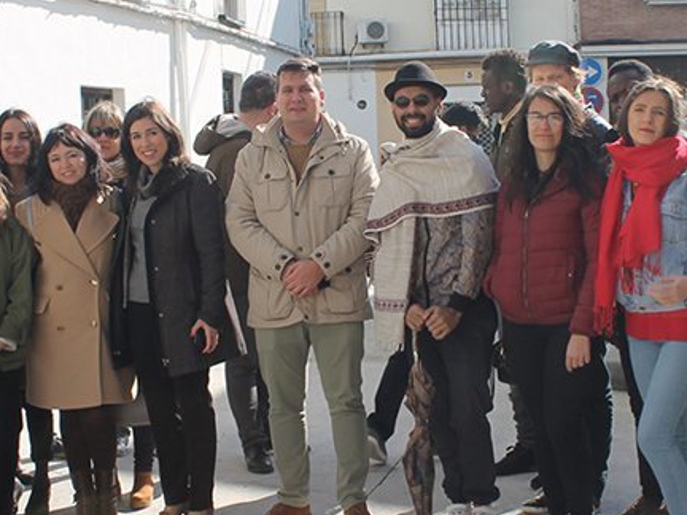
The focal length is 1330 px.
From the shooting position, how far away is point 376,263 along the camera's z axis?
5476 millimetres

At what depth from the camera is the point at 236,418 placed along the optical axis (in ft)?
22.9

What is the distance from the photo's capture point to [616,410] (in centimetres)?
842

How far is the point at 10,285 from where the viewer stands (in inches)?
223

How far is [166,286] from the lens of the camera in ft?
18.7

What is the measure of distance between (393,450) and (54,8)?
28.3 feet

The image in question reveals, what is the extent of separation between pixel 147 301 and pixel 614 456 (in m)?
2.72

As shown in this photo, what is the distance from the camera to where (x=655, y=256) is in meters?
4.94

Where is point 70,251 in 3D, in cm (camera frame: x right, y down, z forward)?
(-120, -2, 578)

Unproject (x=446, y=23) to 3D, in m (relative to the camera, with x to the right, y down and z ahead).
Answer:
(2.33, -5.36, 30.79)

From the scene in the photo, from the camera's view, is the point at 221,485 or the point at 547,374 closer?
the point at 547,374

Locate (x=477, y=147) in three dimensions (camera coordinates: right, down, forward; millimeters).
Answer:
(552, -457, 5580)

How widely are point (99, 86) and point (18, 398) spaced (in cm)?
1011

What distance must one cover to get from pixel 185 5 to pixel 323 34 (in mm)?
13535

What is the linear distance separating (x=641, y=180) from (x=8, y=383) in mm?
2769

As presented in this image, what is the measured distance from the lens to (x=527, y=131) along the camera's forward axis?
17.2 ft

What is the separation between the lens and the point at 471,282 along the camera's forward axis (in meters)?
5.31

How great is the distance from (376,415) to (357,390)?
52.6 inches

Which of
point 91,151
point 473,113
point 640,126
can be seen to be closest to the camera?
point 640,126

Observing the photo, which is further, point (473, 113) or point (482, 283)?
point (473, 113)

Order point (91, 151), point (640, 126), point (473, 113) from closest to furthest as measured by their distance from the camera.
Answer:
point (640, 126) < point (91, 151) < point (473, 113)

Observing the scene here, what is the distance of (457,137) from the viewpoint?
5494mm

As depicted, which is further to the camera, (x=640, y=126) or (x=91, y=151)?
(x=91, y=151)
